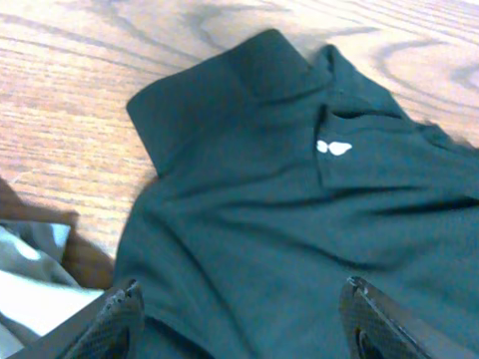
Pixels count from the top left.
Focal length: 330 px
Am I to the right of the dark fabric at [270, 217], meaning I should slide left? No
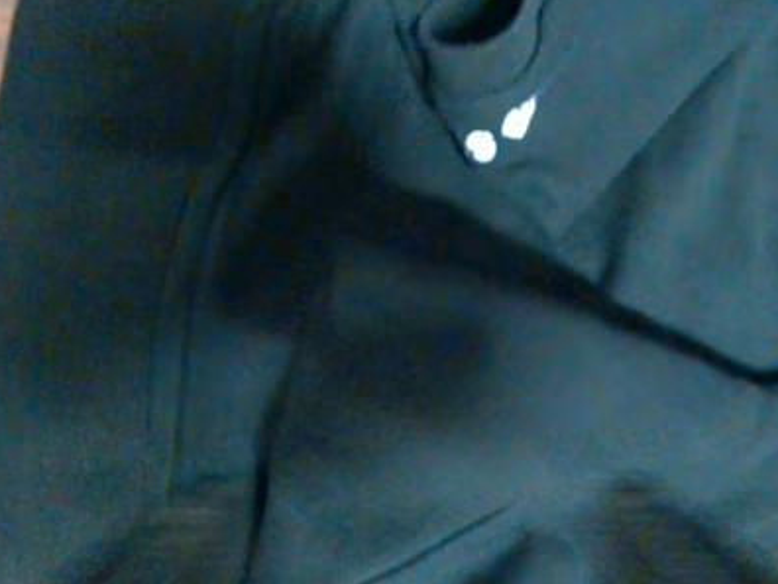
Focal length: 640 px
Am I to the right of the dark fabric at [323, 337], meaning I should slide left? Yes
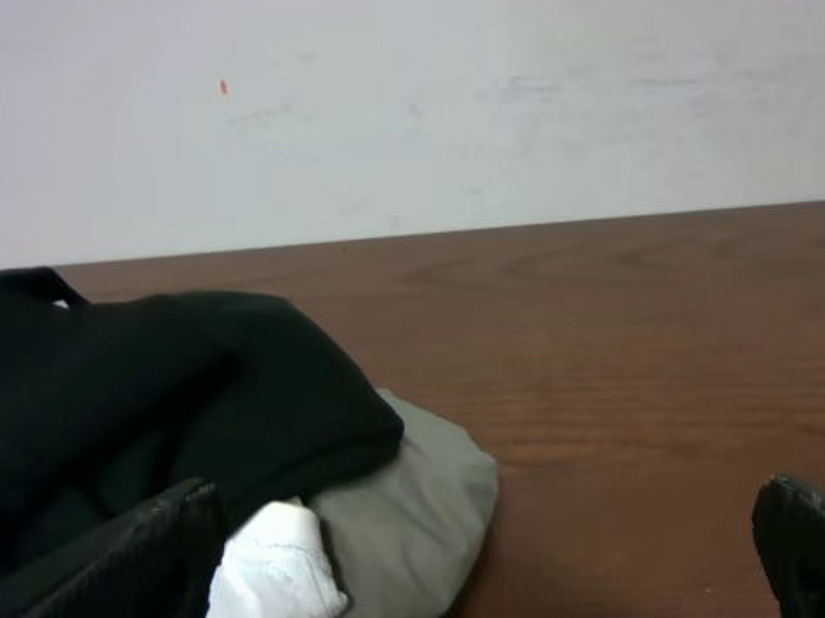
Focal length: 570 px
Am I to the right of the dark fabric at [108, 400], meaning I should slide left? Yes
